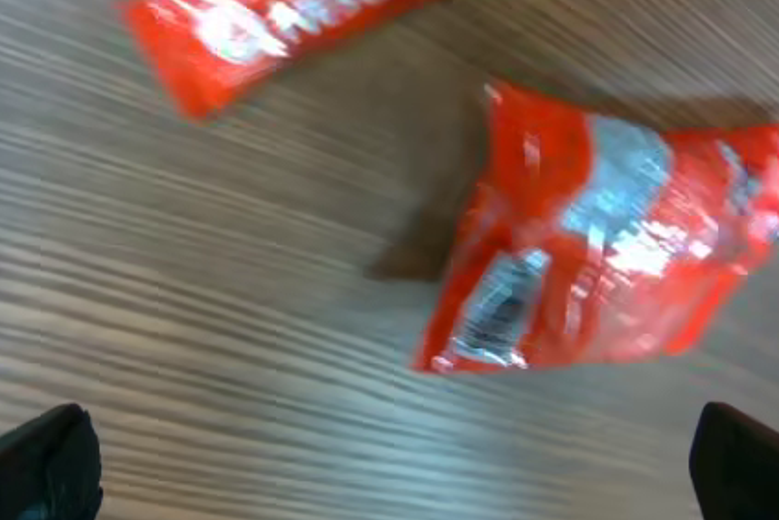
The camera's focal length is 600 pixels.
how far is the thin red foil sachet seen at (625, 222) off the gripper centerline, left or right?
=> 75 millimetres right.
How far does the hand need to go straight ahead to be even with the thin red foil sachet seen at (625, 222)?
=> 103 millimetres.
